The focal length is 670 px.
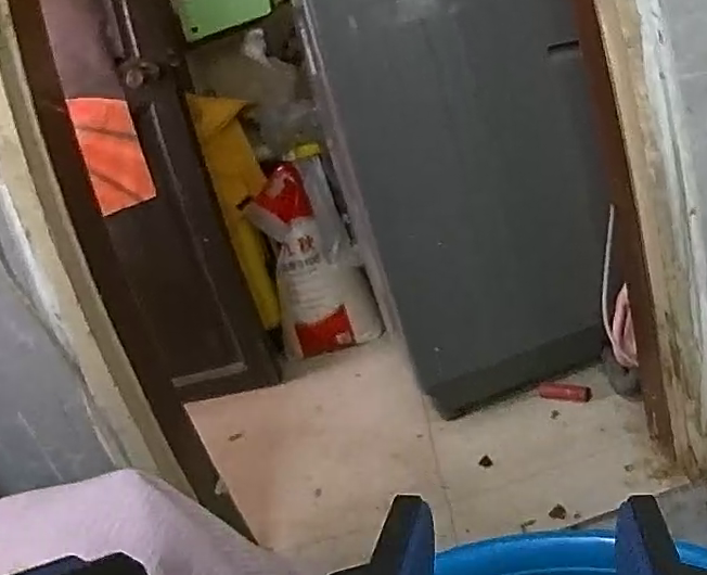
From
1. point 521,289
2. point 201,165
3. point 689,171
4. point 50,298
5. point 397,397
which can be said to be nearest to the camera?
point 689,171

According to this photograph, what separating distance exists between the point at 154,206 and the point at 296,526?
0.819 m

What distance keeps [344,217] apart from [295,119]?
0.284 m

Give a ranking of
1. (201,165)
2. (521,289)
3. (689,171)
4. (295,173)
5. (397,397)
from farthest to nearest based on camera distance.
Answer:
(295,173) > (201,165) > (397,397) > (521,289) > (689,171)

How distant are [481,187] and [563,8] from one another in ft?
1.097

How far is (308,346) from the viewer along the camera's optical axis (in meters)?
1.699

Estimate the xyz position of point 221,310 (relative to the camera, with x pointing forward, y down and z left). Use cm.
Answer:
(159.6, 5.2, 32.1)

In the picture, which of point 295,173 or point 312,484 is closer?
point 312,484

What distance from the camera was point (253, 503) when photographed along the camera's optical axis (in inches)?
47.14

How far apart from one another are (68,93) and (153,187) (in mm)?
318

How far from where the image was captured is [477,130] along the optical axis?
1050 mm

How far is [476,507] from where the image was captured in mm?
970

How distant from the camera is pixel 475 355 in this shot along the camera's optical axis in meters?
1.177

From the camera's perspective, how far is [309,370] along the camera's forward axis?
1.640 m

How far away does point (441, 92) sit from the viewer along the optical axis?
1.031 m

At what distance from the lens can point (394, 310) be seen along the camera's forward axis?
3.783ft

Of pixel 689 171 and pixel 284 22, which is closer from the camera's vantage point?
pixel 689 171

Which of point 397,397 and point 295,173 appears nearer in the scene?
point 397,397

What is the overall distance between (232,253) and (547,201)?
79.9 cm

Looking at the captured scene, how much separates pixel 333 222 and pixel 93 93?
680 millimetres

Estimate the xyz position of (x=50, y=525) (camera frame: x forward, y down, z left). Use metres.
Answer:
(0.297, 0.112, 0.159)

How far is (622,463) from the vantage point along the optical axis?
928mm

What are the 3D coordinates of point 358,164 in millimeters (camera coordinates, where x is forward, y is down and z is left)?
(1057, -195, -4)
